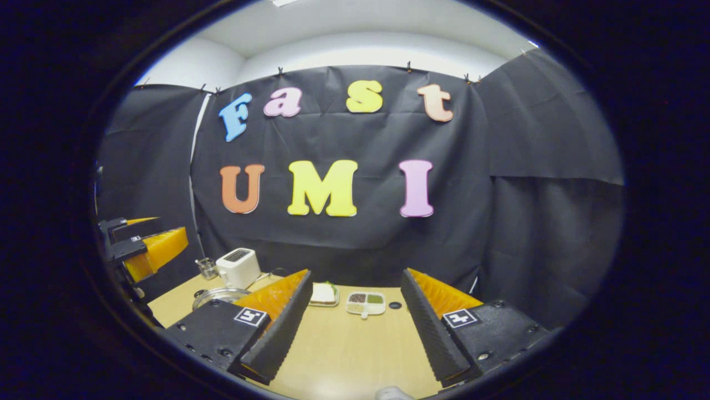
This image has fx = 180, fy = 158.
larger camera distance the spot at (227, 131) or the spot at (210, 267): the spot at (227, 131)
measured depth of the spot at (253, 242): 90.0 centimetres
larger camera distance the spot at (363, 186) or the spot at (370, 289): the spot at (363, 186)
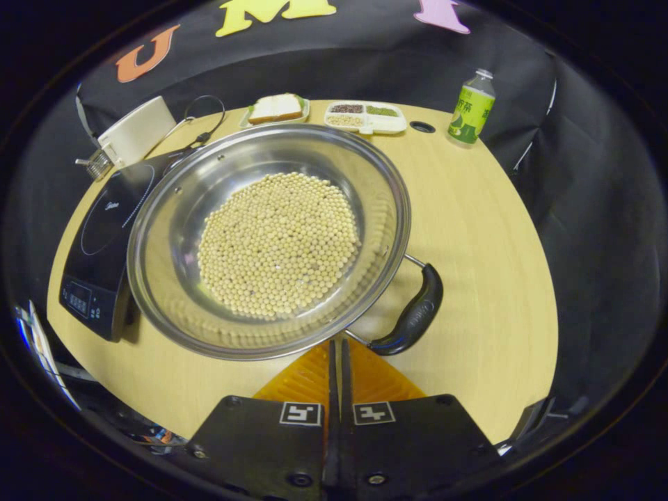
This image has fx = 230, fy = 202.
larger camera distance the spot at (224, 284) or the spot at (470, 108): the spot at (470, 108)
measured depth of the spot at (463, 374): 16.4 centimetres
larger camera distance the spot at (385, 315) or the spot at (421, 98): the spot at (421, 98)
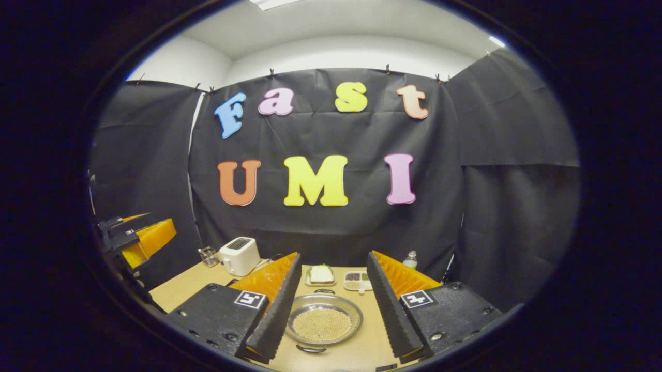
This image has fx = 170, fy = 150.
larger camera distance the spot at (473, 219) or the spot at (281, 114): the spot at (281, 114)
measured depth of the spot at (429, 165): 87.5 centimetres
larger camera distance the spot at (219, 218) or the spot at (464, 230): the spot at (219, 218)
